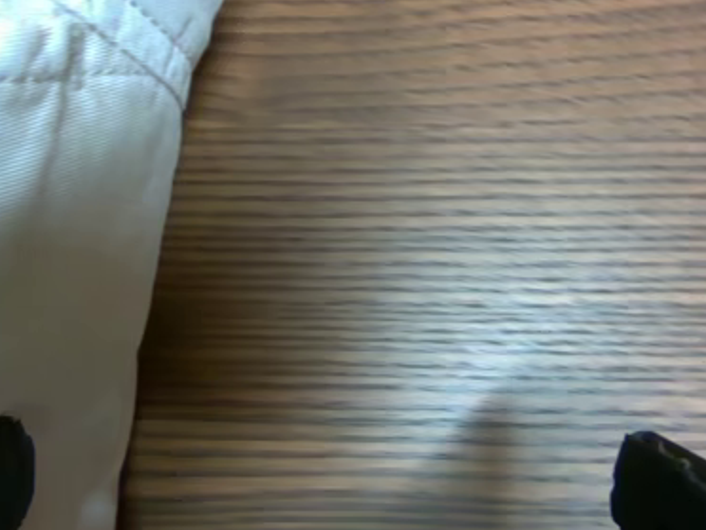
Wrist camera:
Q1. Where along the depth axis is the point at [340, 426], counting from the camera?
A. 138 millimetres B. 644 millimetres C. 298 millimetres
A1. A. 138 millimetres

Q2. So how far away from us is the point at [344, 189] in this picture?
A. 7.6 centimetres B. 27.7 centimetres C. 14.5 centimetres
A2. C. 14.5 centimetres

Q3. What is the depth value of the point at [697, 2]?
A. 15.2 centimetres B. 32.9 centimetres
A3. A. 15.2 centimetres

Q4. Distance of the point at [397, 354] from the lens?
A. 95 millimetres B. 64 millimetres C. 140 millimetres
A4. C. 140 millimetres

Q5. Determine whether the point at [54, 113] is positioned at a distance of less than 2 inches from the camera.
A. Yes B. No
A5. B. No

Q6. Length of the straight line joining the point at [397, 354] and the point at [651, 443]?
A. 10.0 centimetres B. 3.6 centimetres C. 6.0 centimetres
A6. C. 6.0 centimetres

